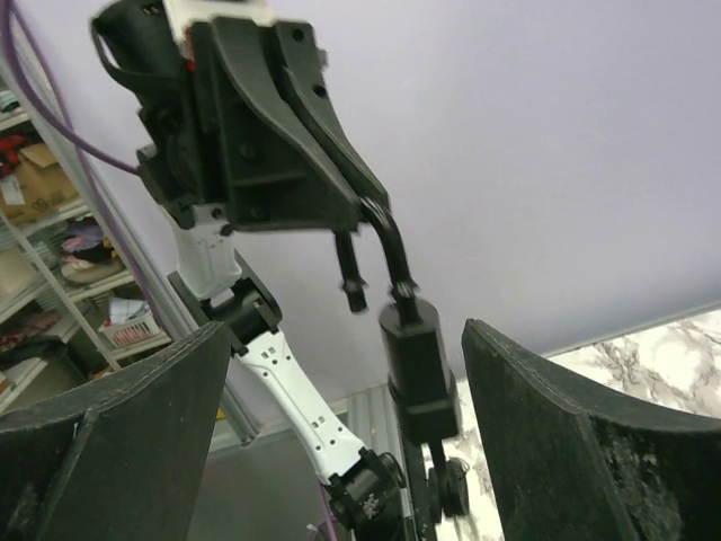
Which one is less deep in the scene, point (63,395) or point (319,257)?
Point (63,395).
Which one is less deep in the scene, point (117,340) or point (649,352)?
Point (649,352).
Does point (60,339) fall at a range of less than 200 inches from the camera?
Yes.
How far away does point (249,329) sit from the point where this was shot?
21.3 inches.
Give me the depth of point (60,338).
89.0 inches.
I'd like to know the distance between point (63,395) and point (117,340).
98.5 inches.
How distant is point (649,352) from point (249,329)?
25.1 inches.
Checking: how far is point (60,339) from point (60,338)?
0.3 inches.
